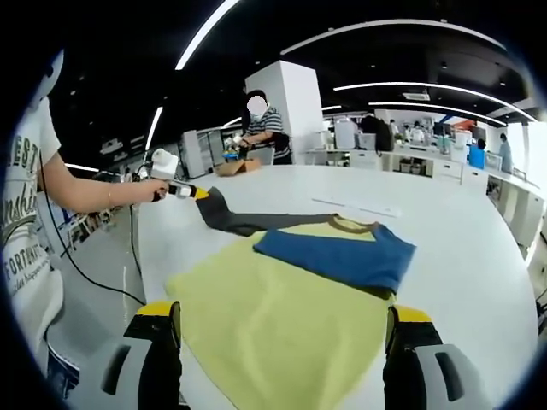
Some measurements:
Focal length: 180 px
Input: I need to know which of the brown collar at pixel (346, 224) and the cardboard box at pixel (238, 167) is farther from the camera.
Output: The cardboard box.
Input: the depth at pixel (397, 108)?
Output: 427.6 cm.
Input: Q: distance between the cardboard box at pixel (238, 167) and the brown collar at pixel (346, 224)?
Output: 116.7 cm.
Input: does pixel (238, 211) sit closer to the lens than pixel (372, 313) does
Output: Nope.
